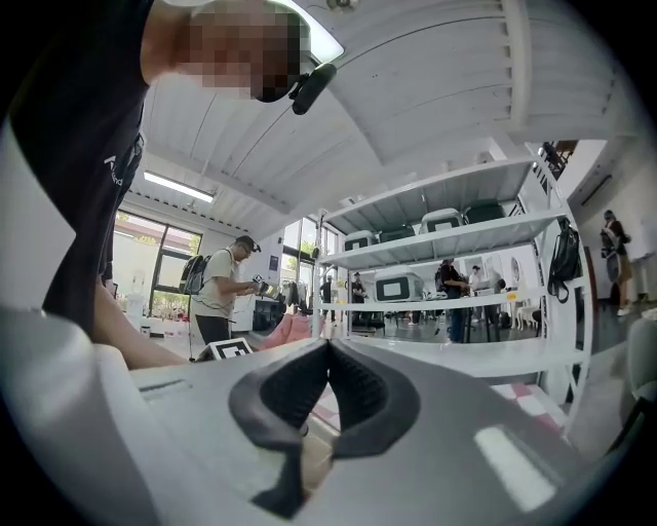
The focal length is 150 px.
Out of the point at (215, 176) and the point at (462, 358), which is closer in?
The point at (462, 358)
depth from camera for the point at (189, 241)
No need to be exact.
Approx. 3.3 m
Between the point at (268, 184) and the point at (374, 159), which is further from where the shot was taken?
The point at (268, 184)
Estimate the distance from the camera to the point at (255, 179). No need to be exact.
Approx. 2.4 m
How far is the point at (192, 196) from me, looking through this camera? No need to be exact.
Approx. 2.6 m
